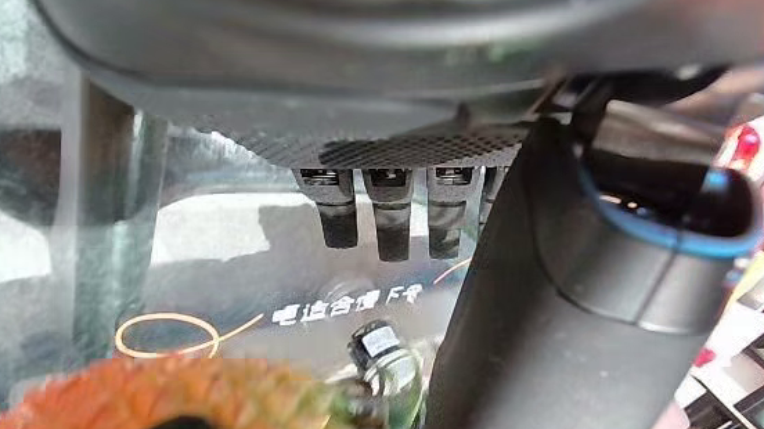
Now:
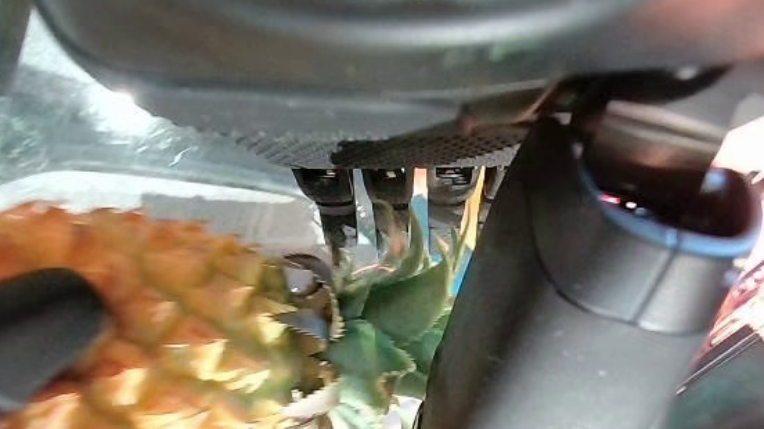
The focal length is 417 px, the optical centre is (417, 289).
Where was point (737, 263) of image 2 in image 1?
on the gripper
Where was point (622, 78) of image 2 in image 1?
on the gripper
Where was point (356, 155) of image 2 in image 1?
on the gripper
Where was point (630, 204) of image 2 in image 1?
on the gripper
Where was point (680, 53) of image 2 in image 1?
on the gripper
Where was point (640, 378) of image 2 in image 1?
on the gripper
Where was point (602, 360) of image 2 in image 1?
on the gripper
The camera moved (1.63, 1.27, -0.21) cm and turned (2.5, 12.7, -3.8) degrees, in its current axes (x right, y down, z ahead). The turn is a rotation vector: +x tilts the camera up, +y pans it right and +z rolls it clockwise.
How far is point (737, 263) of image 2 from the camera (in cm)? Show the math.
In image 1: it moves with the camera, so can't triangulate
Depth by eye ≈ 5.4 cm
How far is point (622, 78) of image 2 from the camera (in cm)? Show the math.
In image 1: it moves with the camera, so can't triangulate
Depth by eye ≈ 5.1 cm
